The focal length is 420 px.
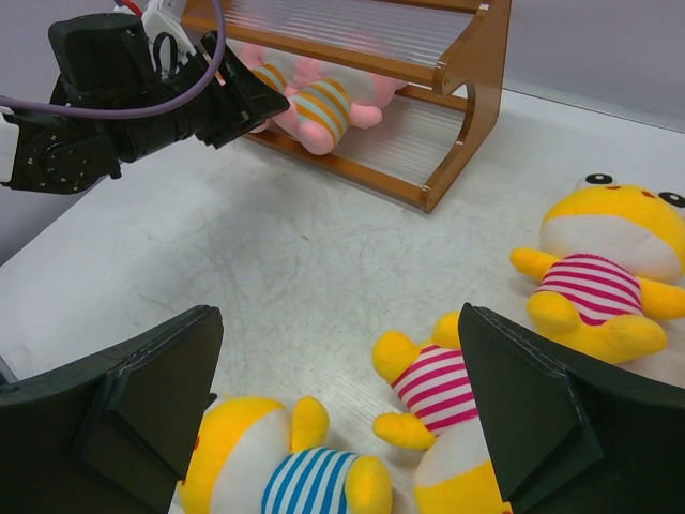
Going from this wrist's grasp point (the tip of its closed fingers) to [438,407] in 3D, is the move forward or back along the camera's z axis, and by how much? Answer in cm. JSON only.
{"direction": "forward", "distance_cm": 17.4}

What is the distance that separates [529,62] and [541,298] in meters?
0.406

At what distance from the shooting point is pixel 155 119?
38.7 centimetres

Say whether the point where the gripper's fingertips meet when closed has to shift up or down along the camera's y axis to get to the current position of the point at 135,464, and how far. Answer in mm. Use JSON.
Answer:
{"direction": "down", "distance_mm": 26}

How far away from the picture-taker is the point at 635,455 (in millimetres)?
62

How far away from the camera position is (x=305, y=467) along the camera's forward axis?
0.316 meters

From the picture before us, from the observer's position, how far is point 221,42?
41.3 cm

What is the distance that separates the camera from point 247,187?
1.986ft

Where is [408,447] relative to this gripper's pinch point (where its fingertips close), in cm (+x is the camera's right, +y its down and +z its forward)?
(5.6, 13.1, 17.8)

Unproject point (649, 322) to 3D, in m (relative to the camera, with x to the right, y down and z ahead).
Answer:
(0.234, 0.051, 0.315)

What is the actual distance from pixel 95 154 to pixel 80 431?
1.138 feet

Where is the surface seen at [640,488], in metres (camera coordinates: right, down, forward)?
(0.045, 0.035, 0.063)

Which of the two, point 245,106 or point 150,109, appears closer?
point 150,109

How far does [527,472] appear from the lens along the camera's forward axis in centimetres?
9.8

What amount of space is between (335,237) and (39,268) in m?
0.445

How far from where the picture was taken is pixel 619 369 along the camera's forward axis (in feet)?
0.291

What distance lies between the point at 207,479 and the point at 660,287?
39.4cm

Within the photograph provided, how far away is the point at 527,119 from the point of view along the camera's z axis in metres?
0.561

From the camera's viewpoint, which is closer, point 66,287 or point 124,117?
point 124,117

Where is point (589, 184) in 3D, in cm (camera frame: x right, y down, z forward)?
(25.0, -7.1, 41.9)

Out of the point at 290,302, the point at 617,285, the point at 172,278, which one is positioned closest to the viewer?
the point at 617,285

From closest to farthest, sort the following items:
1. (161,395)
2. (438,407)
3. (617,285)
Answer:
(161,395)
(438,407)
(617,285)

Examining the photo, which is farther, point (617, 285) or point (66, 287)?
point (66, 287)

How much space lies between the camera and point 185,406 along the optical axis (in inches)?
4.60

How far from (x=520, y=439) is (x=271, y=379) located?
14.32 inches

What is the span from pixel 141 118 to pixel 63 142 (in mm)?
68

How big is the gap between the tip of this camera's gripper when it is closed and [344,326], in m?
0.308
